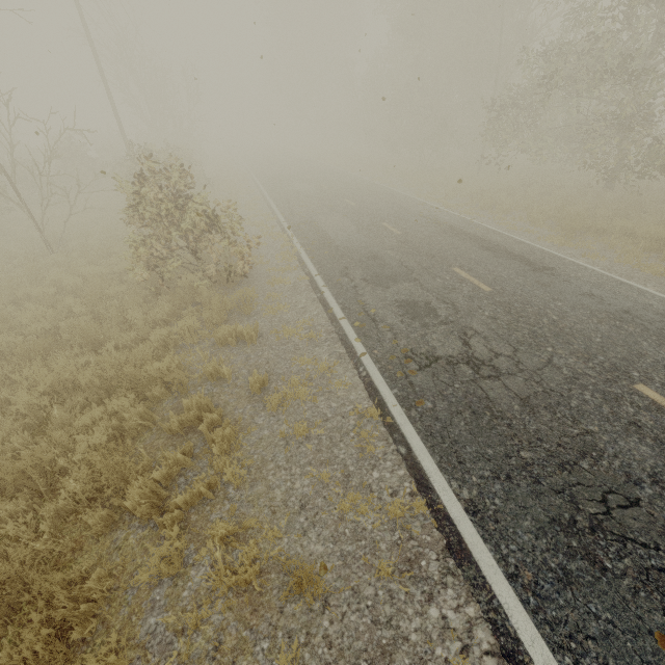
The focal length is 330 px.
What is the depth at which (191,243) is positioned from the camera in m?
8.68

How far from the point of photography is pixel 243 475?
13.9 ft

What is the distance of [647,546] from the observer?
3293 mm

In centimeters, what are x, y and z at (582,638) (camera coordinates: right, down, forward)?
(210, 257, 279)

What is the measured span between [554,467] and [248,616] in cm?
377

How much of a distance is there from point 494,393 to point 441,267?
4.94 meters

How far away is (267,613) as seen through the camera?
10.4ft

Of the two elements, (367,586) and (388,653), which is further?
(367,586)

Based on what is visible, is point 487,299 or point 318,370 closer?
point 318,370

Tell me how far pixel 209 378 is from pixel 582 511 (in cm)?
554

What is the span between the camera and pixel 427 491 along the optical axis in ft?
13.1

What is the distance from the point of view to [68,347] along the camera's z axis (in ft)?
24.6

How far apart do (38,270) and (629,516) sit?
15.3m

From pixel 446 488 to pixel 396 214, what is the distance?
12496 millimetres

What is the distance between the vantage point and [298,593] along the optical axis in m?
3.29

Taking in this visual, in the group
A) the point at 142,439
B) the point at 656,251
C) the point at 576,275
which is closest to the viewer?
the point at 142,439

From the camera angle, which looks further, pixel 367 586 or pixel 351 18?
pixel 351 18

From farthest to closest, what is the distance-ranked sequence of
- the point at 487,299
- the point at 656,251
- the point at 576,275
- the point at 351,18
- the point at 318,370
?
the point at 351,18, the point at 656,251, the point at 576,275, the point at 487,299, the point at 318,370

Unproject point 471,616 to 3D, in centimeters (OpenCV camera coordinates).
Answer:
(127, 260, 305)

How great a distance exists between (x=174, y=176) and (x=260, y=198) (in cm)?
1175

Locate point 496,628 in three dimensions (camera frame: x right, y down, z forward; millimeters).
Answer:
(1453, 2624, 2951)

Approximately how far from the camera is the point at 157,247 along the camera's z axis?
842cm

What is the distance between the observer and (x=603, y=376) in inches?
208
